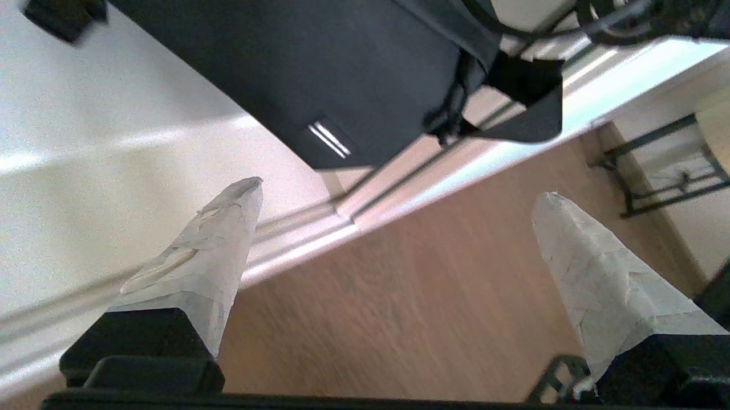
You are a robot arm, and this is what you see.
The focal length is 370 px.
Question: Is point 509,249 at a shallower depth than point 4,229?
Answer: No.

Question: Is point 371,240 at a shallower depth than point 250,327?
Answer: No.

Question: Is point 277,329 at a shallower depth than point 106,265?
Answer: No.

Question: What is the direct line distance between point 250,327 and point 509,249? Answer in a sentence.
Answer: distance from point 250,327 to point 509,249 is roughly 956 mm

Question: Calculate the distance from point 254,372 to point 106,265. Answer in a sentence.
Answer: Taking depth into account, point 254,372 and point 106,265 are 345 mm apart.

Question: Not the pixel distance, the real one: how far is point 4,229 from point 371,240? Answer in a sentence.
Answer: distance from point 4,229 to point 371,240 is roughly 751 mm

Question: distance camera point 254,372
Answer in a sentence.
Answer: The picture puts point 254,372 at a depth of 753 mm.

